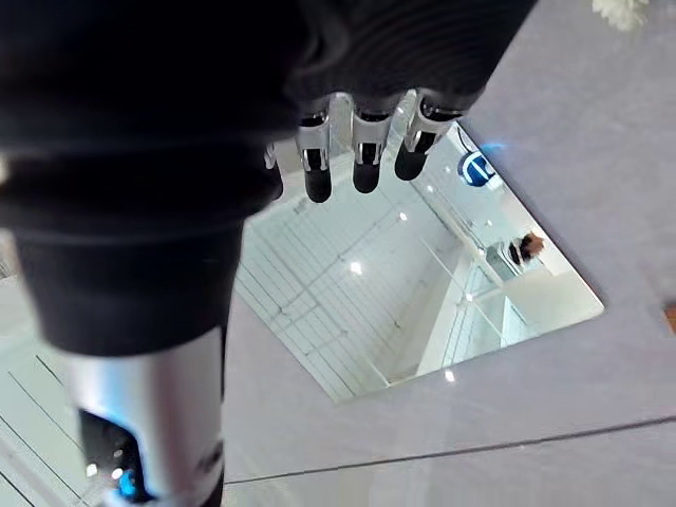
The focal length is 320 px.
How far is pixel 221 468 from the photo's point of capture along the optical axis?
0.133 metres

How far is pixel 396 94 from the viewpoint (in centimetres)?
8.4

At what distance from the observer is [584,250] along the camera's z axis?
0.399 m

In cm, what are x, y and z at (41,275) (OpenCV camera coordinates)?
(-5.3, 0.2, 5.8)

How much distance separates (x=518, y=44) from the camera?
1.104 feet

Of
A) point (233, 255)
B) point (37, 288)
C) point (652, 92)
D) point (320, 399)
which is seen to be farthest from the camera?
point (320, 399)

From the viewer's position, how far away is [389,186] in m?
0.475

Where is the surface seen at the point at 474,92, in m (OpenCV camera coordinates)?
(0.038, -0.046, 0.085)

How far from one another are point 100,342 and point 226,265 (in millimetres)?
32

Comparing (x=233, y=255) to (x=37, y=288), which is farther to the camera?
(x=233, y=255)

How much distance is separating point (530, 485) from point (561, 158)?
0.637m

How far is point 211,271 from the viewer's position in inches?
3.12

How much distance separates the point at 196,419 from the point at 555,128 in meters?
0.437

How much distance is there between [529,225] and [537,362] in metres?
0.233

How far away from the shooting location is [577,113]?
34.1 centimetres

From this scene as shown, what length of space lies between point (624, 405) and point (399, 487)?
1.982 feet

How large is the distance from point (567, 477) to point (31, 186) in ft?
2.721

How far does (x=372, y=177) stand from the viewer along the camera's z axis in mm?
218

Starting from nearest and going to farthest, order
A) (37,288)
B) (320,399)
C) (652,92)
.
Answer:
(37,288) → (652,92) → (320,399)

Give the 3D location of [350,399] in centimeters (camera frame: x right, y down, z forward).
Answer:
(5.0, 34.0, 81.2)

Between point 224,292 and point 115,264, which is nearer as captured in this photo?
point 115,264

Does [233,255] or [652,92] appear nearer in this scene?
[233,255]

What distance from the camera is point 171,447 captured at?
0.292 feet
